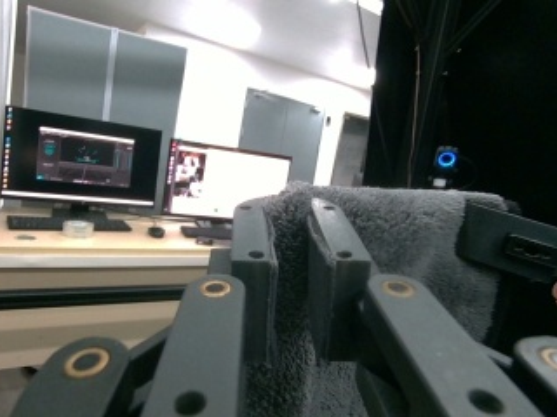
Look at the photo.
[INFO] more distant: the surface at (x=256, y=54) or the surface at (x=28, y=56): the surface at (x=256, y=54)
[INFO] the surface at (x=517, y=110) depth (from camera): 1.3 m
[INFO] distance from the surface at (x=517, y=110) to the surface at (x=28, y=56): 1.9 m
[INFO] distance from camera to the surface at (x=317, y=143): 5.4 m
